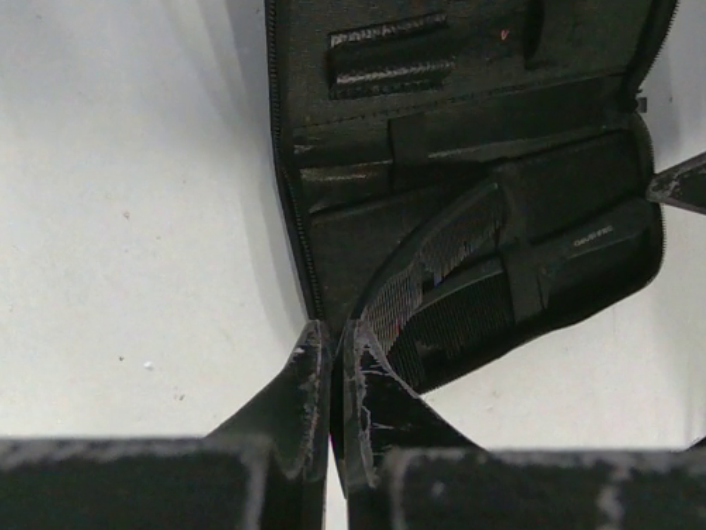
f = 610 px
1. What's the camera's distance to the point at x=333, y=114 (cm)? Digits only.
22.9
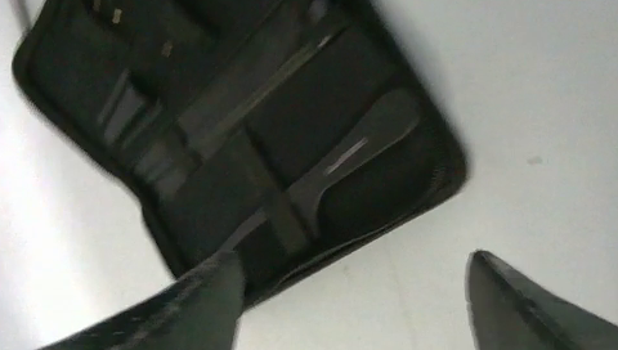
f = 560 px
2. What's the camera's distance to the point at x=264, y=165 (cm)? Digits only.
30.4
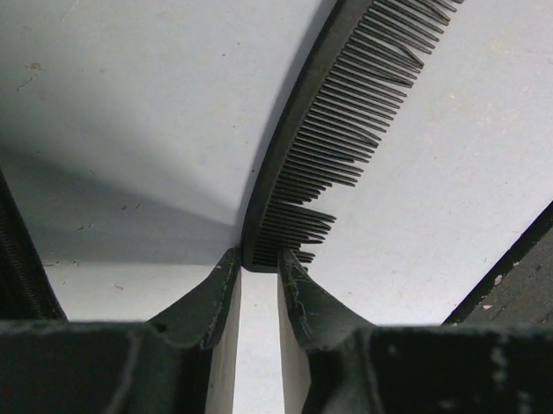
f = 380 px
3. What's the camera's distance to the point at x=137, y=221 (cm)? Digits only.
13.6
